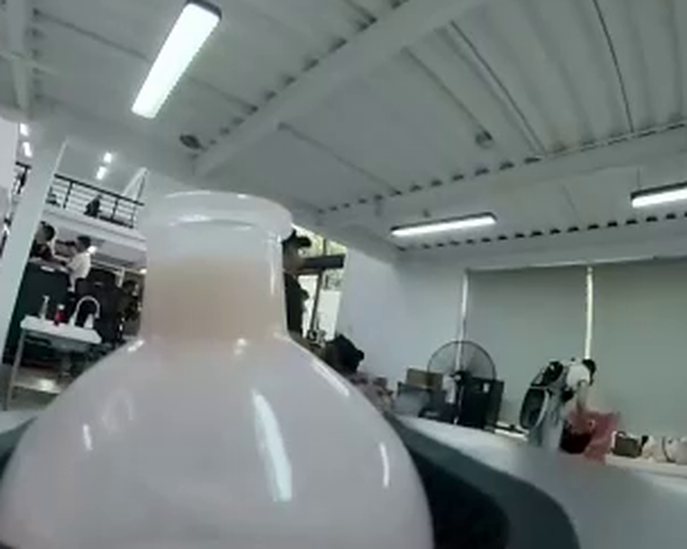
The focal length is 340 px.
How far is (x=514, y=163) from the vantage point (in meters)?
2.940

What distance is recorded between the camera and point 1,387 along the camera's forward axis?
6.571ft

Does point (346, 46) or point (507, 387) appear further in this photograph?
point (507, 387)

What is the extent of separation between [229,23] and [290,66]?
19.61 inches

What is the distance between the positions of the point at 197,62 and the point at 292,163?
1487 millimetres

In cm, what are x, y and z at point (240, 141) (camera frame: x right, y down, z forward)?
(-81.2, -112.8, 264.3)

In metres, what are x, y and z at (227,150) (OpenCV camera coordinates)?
(-0.994, -1.129, 2.814)

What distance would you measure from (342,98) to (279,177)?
1473 mm

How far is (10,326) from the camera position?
2123 millimetres

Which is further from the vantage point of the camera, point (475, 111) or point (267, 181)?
point (267, 181)

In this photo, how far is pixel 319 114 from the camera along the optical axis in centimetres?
251.4

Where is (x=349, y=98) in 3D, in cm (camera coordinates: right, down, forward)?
(9.5, -124.5, 233.0)

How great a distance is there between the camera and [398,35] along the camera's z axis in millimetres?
1552

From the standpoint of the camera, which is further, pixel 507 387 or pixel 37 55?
pixel 507 387

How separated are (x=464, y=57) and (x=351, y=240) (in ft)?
10.330

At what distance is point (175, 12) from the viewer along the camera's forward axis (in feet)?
4.891

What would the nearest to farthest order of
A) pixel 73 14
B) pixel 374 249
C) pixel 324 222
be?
pixel 73 14
pixel 324 222
pixel 374 249

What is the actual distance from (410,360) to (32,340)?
4.832 metres

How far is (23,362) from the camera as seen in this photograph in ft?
7.303

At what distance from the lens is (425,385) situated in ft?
15.917

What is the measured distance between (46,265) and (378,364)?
188.43 inches

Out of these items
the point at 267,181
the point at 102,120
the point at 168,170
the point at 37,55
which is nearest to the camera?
the point at 37,55

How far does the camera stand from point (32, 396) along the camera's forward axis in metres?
2.188
